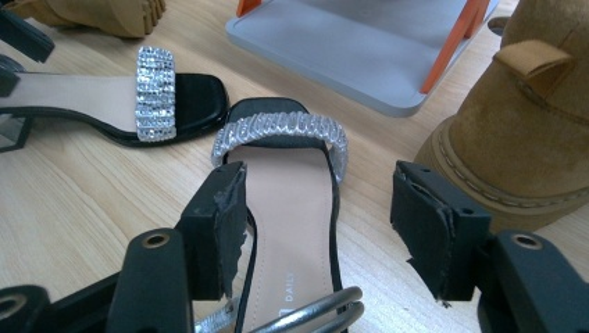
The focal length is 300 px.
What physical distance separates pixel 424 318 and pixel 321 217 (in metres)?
0.085

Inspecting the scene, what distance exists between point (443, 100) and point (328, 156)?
5.39 inches

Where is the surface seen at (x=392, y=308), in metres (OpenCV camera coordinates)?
(0.060, 0.087, 0.182)

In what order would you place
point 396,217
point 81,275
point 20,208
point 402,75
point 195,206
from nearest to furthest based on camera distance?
point 195,206 → point 396,217 → point 81,275 → point 20,208 → point 402,75

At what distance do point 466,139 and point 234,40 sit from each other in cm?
27.4

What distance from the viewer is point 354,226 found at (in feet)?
0.702

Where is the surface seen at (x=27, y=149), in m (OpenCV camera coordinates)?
(-0.239, -0.015, 0.269)

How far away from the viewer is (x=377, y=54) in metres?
0.313

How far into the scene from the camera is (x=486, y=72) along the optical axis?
168 millimetres

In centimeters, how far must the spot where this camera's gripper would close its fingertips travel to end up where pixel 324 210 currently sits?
9.0

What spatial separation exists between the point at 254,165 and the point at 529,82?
169 millimetres

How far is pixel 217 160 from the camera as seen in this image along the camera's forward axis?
22.4 centimetres

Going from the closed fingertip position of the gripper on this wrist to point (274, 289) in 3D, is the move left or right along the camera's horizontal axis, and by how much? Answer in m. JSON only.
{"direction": "left", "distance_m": 0.019}

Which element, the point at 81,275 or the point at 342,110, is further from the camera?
the point at 342,110

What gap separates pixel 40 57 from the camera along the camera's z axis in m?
0.262

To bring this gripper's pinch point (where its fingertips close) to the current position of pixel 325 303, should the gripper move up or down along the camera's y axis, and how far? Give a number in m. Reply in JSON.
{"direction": "down", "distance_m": 0.046}

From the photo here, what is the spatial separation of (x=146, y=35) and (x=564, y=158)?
41.5 cm

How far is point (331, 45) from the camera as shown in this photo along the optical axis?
0.326 m

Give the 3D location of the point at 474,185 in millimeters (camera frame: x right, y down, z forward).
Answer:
(105, 11, 175)

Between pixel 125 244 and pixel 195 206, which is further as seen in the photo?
pixel 125 244

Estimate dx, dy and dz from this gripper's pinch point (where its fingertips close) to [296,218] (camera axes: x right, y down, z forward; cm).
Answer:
(-0.7, 2.7, 8.2)

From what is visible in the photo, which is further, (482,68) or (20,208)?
(482,68)

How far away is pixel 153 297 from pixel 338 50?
31.4 centimetres

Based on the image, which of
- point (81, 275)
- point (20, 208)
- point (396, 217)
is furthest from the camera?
point (20, 208)

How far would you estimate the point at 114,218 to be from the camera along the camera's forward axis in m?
0.225

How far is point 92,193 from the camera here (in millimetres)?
239

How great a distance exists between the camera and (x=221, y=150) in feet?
0.712
